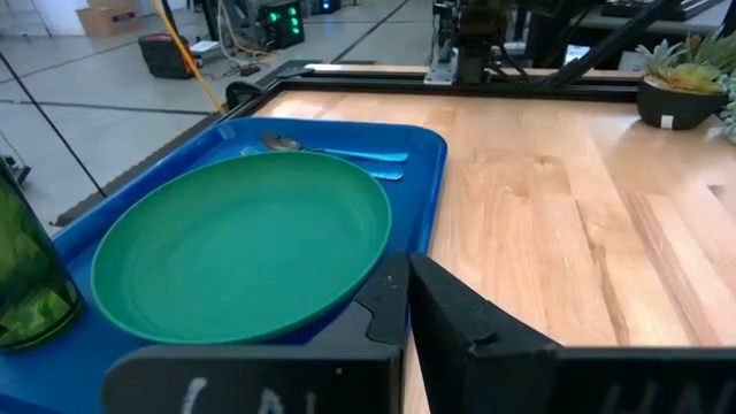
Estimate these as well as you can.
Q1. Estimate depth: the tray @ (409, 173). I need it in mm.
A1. 468mm

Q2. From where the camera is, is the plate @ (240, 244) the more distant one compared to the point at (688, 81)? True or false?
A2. False

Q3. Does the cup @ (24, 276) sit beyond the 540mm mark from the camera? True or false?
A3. False

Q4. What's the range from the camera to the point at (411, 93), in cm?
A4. 69.5cm

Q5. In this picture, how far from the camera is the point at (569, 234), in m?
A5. 0.358m

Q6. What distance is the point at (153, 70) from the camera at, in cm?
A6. 400.4cm

